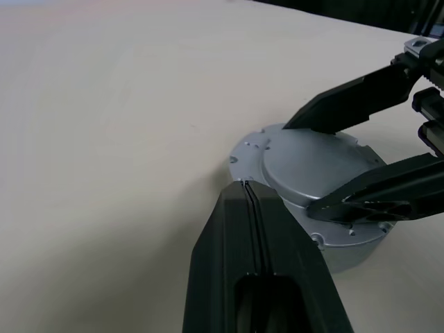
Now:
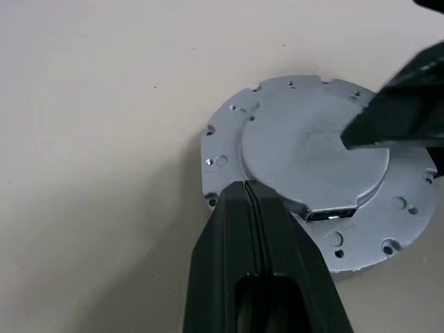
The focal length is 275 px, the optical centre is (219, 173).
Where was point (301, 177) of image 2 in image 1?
[313, 183]
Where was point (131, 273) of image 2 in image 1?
[176, 253]
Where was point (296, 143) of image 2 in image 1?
[311, 160]
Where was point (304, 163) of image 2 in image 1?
[316, 174]
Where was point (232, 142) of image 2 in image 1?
[260, 159]
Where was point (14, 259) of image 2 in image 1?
[90, 234]
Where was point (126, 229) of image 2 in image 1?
[173, 221]
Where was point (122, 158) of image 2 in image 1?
[172, 170]
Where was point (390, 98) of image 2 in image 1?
moved
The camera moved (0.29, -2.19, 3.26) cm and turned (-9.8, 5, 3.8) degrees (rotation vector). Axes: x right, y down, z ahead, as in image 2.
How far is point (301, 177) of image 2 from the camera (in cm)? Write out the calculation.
In image 1: (313, 183)
Lens distortion: small
With the camera's turn undone = (313, 183) rotated by (9.8, -5, -3.8) degrees = (287, 131)
Shift in y = 131 - 177 = -46 px
Pixels from centre = 131 - 173 = -42 px
Depth = (focal length * move down - pixels from centre * move ahead) / shift = (275 * (-2.19) - (-42) * 3.26) / (-46) = (-602.25 - (-136.92)) / (-46) = -465.33 / (-46) = 10.1 cm
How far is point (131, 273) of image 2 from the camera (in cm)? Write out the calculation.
In image 1: (176, 253)
Lens distortion: small
With the camera's turn undone = (176, 253) rotated by (9.8, -5, -3.8) degrees = (157, 208)
Shift in y = 208 - 273 = -65 px
Pixels from centre = 208 - 173 = 35 px
Depth = (focal length * move down - pixels from centre * move ahead) / shift = (275 * (-2.19) - 35 * 3.26) / (-65) = (-602.25 - 114.1) / (-65) = -716.35 / (-65) = 11.0 cm
